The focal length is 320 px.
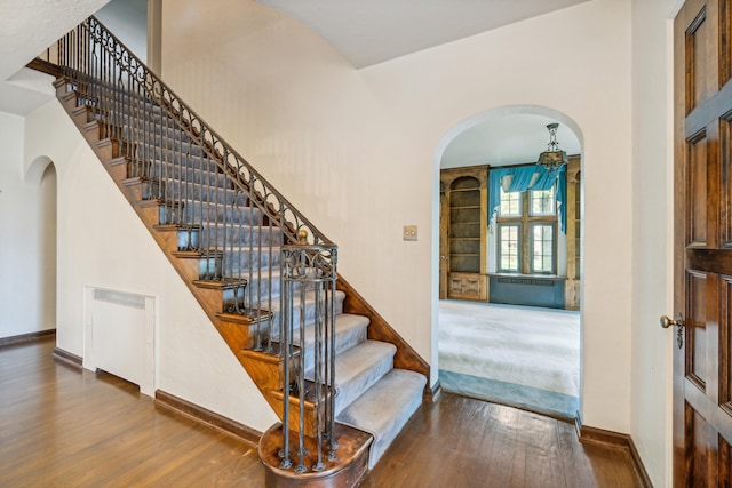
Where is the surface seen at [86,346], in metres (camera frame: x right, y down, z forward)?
(-2.74, 1.01, 3.11)

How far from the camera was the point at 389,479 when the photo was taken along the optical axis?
5.64ft

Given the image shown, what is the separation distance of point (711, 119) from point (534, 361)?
9.77ft

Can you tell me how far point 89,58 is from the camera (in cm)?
353

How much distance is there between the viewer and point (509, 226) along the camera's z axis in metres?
7.12

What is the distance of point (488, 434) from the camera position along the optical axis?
6.91 feet

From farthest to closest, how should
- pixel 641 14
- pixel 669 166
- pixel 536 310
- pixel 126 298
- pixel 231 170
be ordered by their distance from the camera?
pixel 536 310 → pixel 231 170 → pixel 126 298 → pixel 641 14 → pixel 669 166

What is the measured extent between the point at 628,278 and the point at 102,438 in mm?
3488

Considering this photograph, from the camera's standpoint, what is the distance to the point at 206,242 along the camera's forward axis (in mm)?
2400

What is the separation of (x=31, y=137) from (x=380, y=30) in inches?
169

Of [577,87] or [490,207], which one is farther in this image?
[490,207]

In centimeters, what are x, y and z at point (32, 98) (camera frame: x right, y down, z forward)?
(-355, -155, 337)

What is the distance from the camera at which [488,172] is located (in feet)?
22.8

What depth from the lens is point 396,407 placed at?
2.08m

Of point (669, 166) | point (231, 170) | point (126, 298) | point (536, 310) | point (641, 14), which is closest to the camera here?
point (669, 166)

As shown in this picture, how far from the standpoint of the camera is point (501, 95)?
2303 mm

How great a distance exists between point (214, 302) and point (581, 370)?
249 centimetres

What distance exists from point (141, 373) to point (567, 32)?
4111 mm

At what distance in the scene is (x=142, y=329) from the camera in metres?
2.66

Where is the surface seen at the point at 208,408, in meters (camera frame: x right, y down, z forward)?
(-1.11, 1.16, 2.23)

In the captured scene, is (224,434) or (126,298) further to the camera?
(126,298)

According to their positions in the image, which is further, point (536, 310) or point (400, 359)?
point (536, 310)

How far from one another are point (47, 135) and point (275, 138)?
8.39 feet
